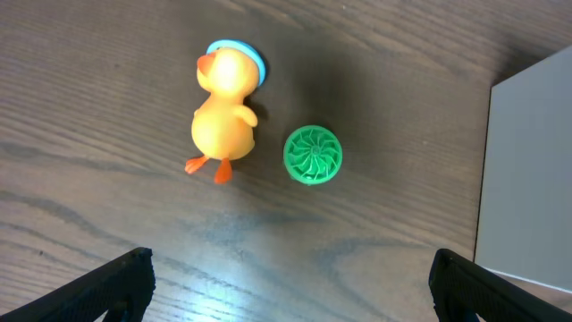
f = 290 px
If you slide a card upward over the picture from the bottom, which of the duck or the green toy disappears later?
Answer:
the duck
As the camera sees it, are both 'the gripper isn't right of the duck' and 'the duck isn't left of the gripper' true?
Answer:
no
